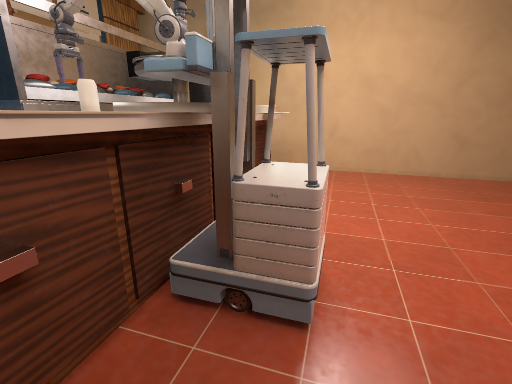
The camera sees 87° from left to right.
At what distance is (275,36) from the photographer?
89.0 centimetres

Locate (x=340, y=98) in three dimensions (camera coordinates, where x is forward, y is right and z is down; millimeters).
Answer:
(4057, 1270, -1405)

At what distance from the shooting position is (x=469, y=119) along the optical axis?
11.980 ft

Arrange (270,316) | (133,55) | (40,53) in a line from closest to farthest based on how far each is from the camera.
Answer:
(270,316)
(133,55)
(40,53)

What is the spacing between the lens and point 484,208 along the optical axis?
8.638 feet

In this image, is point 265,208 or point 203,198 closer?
point 265,208

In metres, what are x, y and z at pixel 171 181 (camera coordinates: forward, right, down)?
(1.393, -0.436, -0.054)

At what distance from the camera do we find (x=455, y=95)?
362.8 centimetres

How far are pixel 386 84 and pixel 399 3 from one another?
3.258ft

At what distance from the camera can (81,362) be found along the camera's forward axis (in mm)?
990

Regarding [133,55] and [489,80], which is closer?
[133,55]

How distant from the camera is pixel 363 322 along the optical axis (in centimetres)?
118.6

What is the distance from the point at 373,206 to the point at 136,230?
225.6 centimetres

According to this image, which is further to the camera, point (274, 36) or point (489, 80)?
point (489, 80)

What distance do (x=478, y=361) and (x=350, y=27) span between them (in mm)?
4070

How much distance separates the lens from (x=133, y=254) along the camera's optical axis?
1173mm

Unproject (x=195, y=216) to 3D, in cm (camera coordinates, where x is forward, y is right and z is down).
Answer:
(166.6, -37.3, 15.1)

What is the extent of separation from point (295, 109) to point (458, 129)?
228.1cm

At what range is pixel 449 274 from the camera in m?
1.54

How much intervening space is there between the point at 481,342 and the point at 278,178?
3.439 ft

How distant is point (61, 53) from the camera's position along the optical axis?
3.527 feet

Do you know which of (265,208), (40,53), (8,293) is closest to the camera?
(8,293)

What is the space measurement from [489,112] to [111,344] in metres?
4.73
